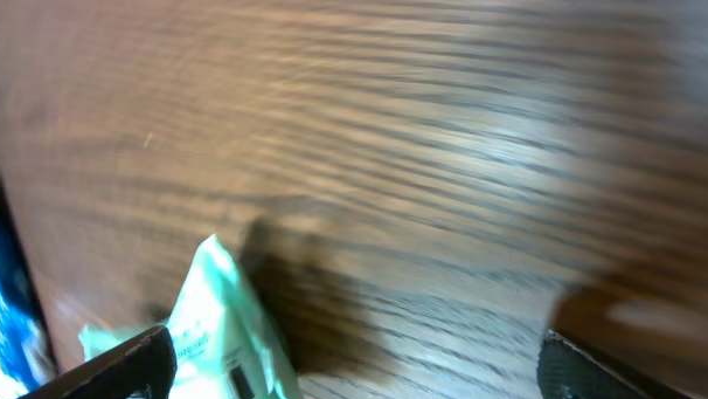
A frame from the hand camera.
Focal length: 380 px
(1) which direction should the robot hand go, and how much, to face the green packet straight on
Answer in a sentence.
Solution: Adjust 3.6 cm left and 2.4 cm down.
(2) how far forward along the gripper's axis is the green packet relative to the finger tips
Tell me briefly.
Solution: Close to 1.0 cm.
